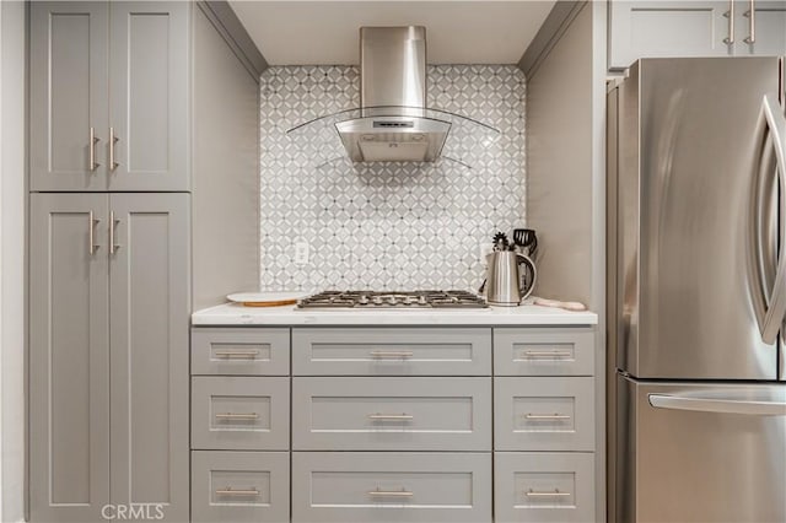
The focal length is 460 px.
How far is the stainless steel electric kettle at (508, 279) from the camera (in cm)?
191.5
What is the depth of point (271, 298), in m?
1.912
